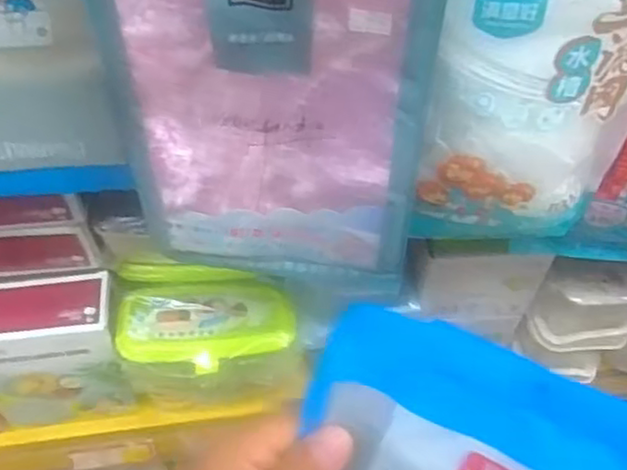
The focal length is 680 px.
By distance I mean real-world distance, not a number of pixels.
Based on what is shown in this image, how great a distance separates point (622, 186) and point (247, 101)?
286 millimetres

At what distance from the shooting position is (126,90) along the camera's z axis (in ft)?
1.32

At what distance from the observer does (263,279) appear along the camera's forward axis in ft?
2.38

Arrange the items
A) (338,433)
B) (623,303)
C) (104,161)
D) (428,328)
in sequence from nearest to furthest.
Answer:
(428,328) → (338,433) → (104,161) → (623,303)

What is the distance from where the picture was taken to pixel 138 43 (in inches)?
14.57

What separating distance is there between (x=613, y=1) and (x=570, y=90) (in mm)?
55

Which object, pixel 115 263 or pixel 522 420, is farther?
pixel 115 263

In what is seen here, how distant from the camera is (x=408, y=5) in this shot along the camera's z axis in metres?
0.33

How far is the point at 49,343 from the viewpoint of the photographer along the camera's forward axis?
671 millimetres

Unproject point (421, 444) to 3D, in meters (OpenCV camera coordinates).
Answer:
(0.046, 0.088, 0.290)

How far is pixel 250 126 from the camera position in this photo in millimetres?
411

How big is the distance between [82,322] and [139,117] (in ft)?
1.02

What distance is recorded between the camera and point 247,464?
29.4 centimetres

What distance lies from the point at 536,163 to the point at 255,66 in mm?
193

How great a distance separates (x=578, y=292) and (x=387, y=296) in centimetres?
20.3

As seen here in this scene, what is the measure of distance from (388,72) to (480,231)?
0.597 feet

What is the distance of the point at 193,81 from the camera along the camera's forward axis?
0.39 m

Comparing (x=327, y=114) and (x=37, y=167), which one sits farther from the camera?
(x=37, y=167)

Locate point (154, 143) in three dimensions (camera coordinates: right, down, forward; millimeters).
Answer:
(-98, -57, 425)

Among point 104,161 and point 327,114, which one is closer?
point 327,114

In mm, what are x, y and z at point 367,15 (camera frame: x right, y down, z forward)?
(27, -110, 337)

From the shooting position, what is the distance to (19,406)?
2.475 ft

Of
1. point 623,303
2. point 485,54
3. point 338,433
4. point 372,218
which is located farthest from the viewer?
point 623,303
